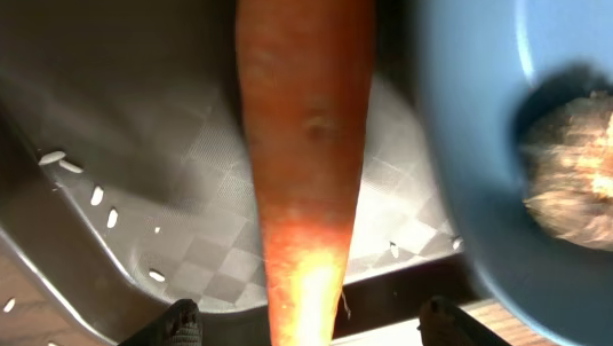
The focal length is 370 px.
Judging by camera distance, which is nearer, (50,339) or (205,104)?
(205,104)

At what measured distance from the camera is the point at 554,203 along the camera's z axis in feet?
0.341

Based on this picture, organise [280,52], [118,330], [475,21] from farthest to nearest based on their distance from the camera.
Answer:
[118,330], [475,21], [280,52]

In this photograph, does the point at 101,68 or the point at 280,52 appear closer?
the point at 280,52

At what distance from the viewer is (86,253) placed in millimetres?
120

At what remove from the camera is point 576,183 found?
100 millimetres

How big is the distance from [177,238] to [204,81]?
5.3 centimetres

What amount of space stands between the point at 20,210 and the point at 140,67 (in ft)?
0.190

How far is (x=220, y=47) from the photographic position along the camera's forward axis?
0.312 feet

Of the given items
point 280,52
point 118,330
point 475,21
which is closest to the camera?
point 280,52

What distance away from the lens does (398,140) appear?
112 mm

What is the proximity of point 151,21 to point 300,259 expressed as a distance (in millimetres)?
69

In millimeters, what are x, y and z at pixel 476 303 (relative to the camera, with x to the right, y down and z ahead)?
(65, 49, 138)

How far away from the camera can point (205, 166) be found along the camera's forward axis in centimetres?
11.0

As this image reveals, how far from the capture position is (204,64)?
97 millimetres

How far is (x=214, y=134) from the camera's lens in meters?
0.106

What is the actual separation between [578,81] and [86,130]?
13.8 cm

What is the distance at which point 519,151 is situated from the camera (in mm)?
109

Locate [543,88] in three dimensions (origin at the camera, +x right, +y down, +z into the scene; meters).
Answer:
(0.067, -0.024, 0.104)

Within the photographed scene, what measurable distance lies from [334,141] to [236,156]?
0.041m

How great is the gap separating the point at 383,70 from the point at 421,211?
0.168 ft

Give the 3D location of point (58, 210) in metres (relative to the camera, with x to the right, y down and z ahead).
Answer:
(-0.075, 0.011, 0.112)

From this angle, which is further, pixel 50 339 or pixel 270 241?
pixel 50 339
